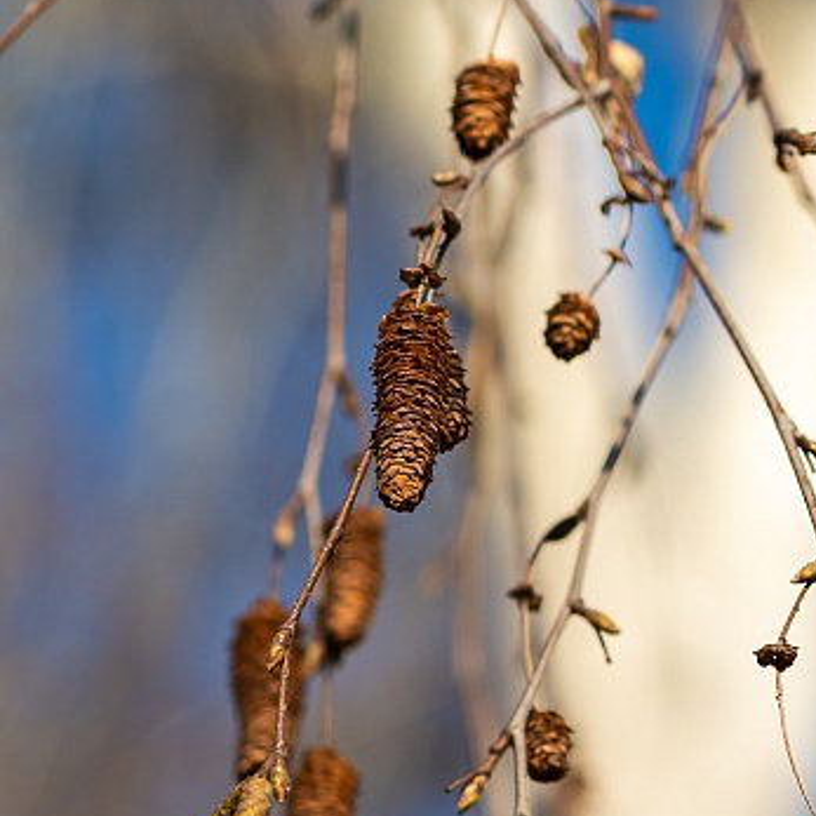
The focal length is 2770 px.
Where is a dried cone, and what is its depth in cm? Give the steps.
Pixel: (415, 398)
Opposite edges: (408, 511), (415, 292)
Span in the image = sqrt((415 - 408)**2 + (511 - 292)**2) = 219 px
True span ~ 2.4 cm
Distance = focal length * true span / span in the image = 2770 * 2.4 / 219 = 30.4 cm
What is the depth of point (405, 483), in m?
0.296
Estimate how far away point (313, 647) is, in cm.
38.2
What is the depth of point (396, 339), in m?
0.313
